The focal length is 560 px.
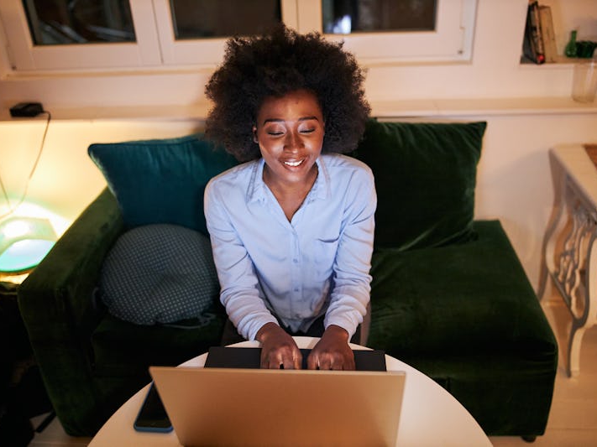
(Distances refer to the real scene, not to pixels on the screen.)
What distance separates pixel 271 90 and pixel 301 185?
0.90 ft

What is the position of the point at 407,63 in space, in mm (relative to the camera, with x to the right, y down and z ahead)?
(416, -611, 2139)

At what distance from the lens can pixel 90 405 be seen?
1717 millimetres

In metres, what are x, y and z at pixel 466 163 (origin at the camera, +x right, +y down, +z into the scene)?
(0.57, -0.20, 1.89)

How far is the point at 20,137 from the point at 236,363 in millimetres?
1555

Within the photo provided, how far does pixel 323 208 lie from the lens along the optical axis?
4.86 ft

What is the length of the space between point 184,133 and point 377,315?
3.45 feet

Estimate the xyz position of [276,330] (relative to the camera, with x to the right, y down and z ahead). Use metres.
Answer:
(-0.05, 0.25, 1.29)

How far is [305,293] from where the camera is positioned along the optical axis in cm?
157

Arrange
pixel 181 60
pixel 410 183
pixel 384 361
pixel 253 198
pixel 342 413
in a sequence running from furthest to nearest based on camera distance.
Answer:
pixel 181 60 > pixel 410 183 > pixel 253 198 > pixel 384 361 > pixel 342 413

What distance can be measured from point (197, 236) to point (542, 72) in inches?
55.0

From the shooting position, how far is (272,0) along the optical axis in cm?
212

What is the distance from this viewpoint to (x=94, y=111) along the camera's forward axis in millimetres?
2212

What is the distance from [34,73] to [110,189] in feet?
2.12

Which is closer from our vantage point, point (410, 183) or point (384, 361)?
point (384, 361)

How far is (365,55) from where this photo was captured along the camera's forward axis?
216 cm

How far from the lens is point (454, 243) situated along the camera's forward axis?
199cm

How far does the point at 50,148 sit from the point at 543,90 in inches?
75.8

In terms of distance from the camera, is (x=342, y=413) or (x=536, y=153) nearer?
(x=342, y=413)

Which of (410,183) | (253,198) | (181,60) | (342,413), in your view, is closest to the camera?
(342,413)

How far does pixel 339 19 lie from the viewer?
84.2 inches

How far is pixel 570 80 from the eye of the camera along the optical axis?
6.86 ft

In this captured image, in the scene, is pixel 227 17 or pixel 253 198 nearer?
pixel 253 198
